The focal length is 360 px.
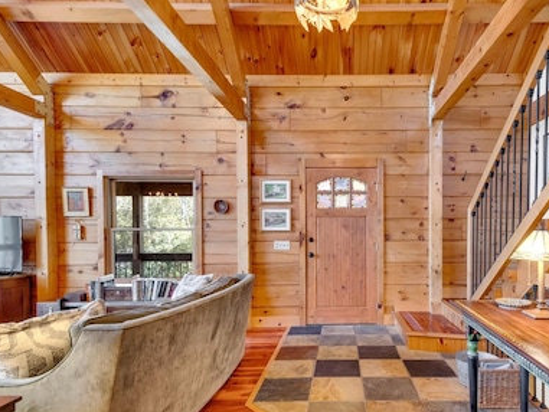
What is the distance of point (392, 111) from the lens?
4.35 meters

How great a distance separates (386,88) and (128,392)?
4.04 metres

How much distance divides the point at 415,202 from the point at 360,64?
1.76 meters

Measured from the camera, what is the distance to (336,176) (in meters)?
4.42

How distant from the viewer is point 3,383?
5.35 feet

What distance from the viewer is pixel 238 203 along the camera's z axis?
4573 mm

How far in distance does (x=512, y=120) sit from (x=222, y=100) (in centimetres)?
267

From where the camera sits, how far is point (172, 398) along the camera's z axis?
2015 mm

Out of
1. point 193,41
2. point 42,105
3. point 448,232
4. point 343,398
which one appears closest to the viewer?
point 343,398

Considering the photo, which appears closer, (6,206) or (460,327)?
(460,327)

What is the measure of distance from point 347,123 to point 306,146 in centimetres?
58

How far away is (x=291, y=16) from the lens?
12.8 ft

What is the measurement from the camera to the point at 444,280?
162 inches

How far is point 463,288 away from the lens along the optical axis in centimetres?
408

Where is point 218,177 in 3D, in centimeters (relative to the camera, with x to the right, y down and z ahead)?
(-63, -32, 473)

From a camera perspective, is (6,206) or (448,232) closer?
(448,232)

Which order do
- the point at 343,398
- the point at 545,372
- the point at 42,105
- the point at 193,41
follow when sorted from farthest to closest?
the point at 42,105
the point at 193,41
the point at 343,398
the point at 545,372

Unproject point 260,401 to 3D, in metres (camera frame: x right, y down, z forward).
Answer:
(-0.09, 1.38, 2.51)

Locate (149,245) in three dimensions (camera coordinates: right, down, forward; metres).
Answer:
(-1.69, 0.59, 5.50)

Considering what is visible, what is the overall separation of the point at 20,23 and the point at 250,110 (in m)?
2.47

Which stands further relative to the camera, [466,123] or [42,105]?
[42,105]

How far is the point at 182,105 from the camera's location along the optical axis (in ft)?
15.8

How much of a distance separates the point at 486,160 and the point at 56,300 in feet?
17.8
